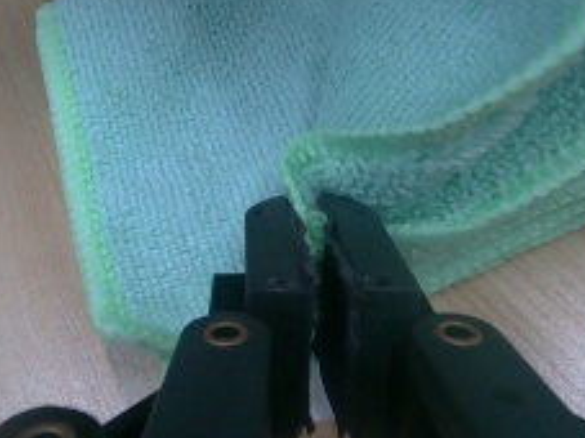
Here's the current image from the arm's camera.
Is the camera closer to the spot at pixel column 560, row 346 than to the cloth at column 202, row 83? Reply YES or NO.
YES

